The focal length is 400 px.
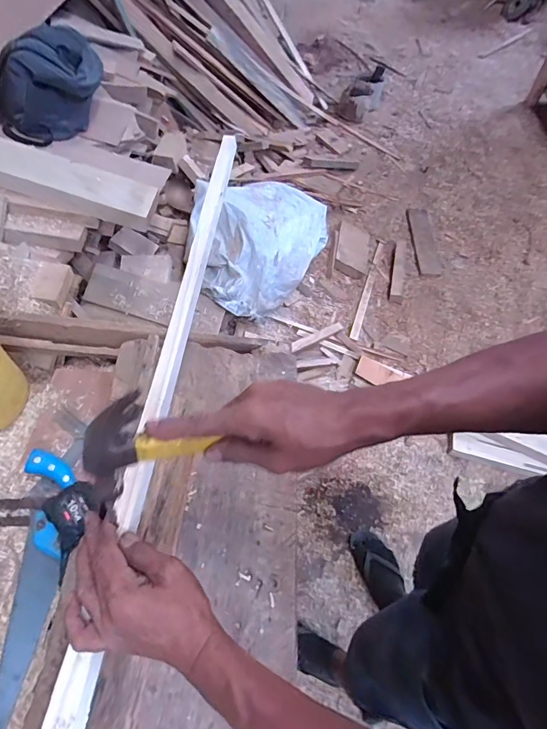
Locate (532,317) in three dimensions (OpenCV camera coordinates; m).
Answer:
(1.077, -0.204, 1.775)

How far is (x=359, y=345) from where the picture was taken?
62.12 inches

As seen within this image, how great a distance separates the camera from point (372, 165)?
6.855 ft

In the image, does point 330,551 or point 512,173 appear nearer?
point 330,551

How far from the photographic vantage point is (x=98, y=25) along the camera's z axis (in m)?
1.291

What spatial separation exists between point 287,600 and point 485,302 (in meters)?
1.621

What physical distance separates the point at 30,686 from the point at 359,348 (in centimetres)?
131.4

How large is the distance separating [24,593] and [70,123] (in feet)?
3.854

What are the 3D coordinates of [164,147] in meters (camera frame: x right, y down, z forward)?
(-0.416, -0.827, 1.442)

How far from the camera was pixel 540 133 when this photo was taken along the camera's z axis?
2.215m

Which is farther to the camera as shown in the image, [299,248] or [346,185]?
[346,185]

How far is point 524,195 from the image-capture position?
207.5 centimetres

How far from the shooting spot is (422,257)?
187.0cm

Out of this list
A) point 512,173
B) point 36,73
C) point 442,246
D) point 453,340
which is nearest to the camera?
point 36,73

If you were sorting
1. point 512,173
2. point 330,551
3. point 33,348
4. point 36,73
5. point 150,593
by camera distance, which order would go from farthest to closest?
point 512,173
point 330,551
point 36,73
point 33,348
point 150,593

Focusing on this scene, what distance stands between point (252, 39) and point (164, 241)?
1.059 metres

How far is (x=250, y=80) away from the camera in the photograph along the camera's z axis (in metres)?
1.794

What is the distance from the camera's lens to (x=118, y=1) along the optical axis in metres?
1.267

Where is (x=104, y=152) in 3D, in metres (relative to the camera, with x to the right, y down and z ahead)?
(-0.521, -0.654, 1.153)

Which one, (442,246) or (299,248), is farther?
(442,246)

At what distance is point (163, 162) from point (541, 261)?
171.0 centimetres

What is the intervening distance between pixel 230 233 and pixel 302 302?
44.1cm

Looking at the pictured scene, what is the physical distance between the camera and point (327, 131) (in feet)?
6.909
